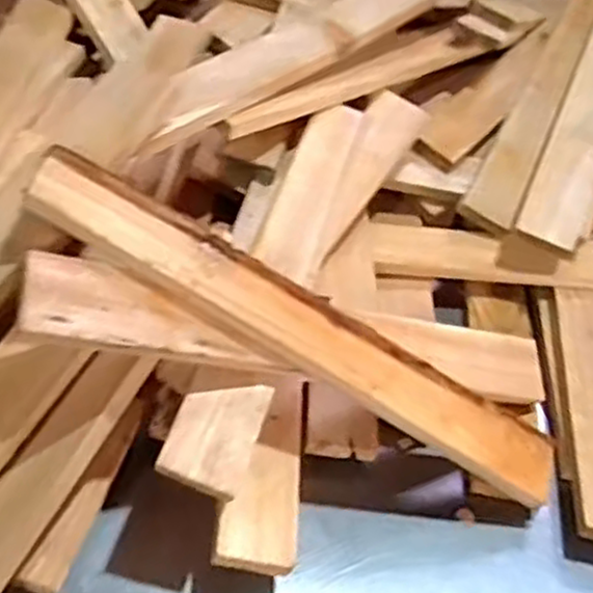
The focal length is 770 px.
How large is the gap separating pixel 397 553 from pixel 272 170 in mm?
417

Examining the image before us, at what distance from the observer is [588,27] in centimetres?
123.2

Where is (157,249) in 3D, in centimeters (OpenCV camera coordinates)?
(-11.4, -3.8, 62.5)

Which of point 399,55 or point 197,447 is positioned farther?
point 399,55

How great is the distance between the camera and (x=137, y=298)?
0.616 metres

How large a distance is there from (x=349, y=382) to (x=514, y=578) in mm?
240

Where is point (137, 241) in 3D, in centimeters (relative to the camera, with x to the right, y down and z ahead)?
(-12.8, -4.5, 61.7)

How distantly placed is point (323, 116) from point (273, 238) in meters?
0.196

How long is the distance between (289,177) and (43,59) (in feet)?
1.079

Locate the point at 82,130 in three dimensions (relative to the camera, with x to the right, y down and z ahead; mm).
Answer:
(-243, -189, 861)

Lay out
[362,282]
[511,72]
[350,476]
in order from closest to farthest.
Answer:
[350,476]
[362,282]
[511,72]

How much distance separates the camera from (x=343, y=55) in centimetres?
90.0

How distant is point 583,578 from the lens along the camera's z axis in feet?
2.397

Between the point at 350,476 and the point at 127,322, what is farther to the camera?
the point at 350,476

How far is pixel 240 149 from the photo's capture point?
88.6cm

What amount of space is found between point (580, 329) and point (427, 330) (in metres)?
0.234

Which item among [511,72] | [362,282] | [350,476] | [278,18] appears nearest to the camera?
[350,476]

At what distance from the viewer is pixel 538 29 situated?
1234 millimetres

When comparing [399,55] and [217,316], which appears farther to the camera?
[399,55]

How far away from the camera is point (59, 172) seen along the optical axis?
0.610 metres

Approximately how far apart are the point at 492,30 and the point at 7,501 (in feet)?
2.894

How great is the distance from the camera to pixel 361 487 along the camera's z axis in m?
0.783

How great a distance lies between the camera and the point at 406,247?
94.1 cm
